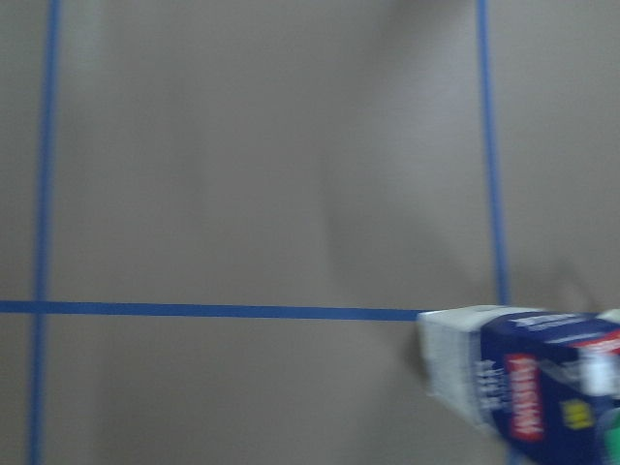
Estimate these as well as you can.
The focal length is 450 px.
Between pixel <52, 238> and pixel <555, 57>, how far is it, in cm? Roughly is fine.
48 cm

At what distance from the camera does pixel <263, 250> appear, in cm? Roughly is fine.
39 cm

Camera distance of pixel <555, 57>, in cm? Roughly is fine.
43 cm

Not the pixel distance, the real one: how far is pixel <263, 250> from pixel <387, 122>, in cm? Roughly is fine.
16 cm

So how far away from us is pixel <387, 122> in this picture, in cm? Roughly is fine.
41 cm

From pixel <323, 228>, how far is pixel <186, 305>, in cm? Roughly is fine.
13 cm

Range to pixel <569, 133>, in cm? Roughly is fine.
42 cm

